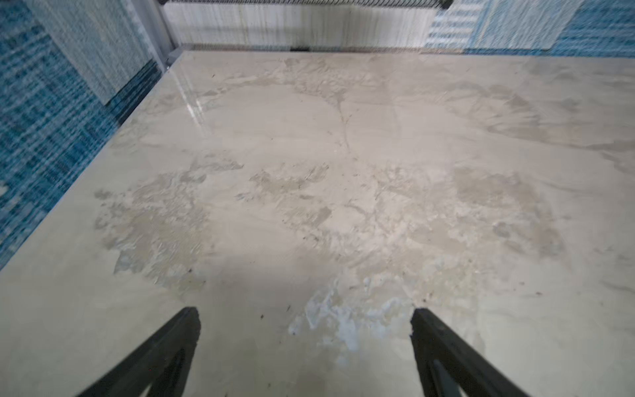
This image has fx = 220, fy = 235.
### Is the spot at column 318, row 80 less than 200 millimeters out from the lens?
No.

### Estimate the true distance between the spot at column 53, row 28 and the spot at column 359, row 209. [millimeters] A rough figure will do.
Around 378 millimeters.

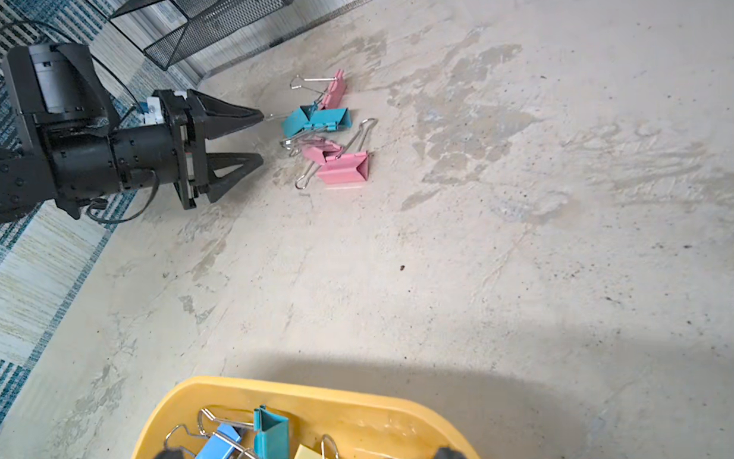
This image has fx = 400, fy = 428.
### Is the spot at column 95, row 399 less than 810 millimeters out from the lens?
Yes.

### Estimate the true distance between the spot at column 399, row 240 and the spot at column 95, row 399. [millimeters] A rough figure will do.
Around 401 millimeters.

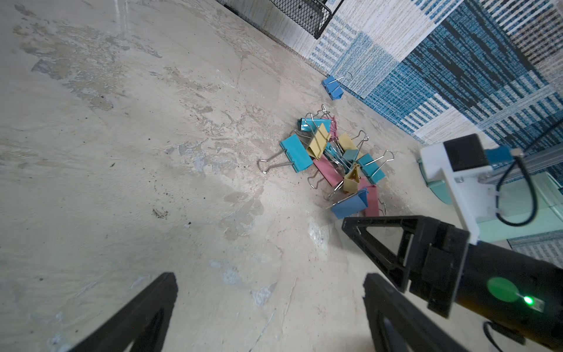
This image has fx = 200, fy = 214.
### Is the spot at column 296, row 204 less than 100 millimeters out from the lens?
No.

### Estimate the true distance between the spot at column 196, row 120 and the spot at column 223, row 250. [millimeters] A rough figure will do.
Around 149 millimeters.

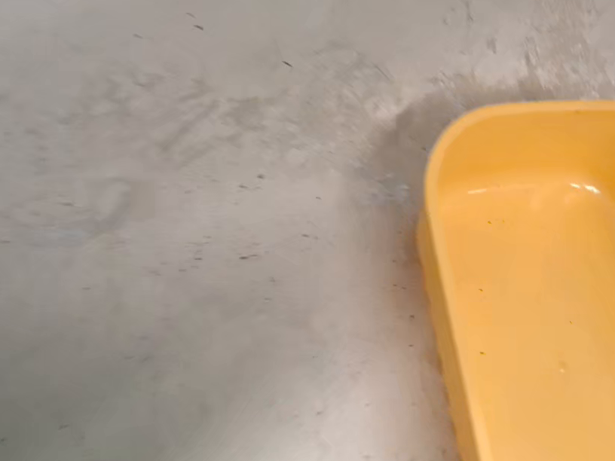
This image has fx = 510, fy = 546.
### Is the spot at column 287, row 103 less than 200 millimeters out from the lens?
No.

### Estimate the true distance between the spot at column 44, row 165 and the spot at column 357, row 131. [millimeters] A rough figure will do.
Around 156 millimeters.

